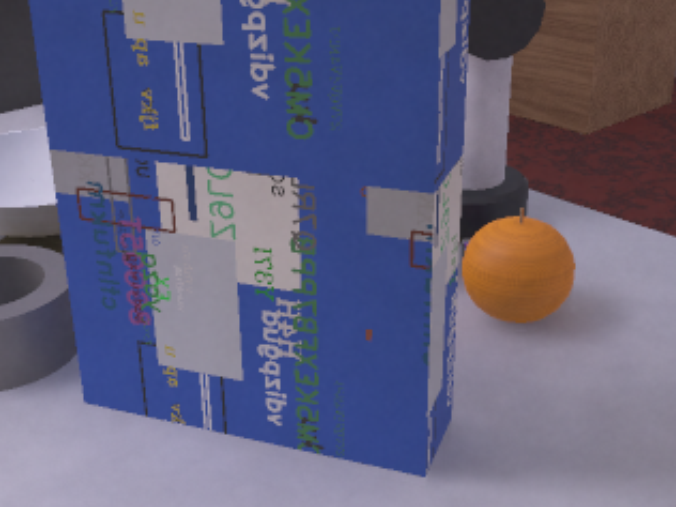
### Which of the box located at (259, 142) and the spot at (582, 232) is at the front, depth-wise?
The box located at (259, 142)

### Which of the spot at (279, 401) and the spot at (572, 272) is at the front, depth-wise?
The spot at (279, 401)

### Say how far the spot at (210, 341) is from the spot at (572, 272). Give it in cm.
Approximately 25.0 cm

